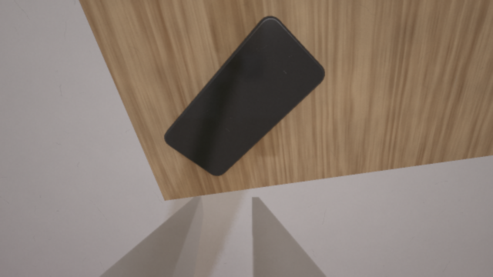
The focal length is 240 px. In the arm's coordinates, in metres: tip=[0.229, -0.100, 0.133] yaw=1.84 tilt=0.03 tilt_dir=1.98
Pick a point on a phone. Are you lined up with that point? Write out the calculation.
Phone: at (246, 98)
Spot straight below the gripper: (234, 110)
Error right in the picture ≈ 0.010 m
Error up in the picture ≈ 0.011 m
Picture right, in the arm's axes = (cos(yaw), sin(yaw)) = (cos(1.84), sin(1.84)) = (-0.266, 0.964)
Picture up, in the arm's axes = (-sin(yaw), cos(yaw)) = (-0.964, -0.266)
Move = error right · picture right + error up · picture up = 0.010 · (-0.266, 0.964) + 0.011 · (-0.964, -0.266) = (-0.013, 0.007) m
New position = tip + move = (0.229, -0.100) + (-0.013, 0.007) = (0.216, -0.093) m
Distance to move = √((-0.013)² + 0.007²) = 0.015 m
Lined up (within 0.02 m)? 0.015 < 0.02, so yes
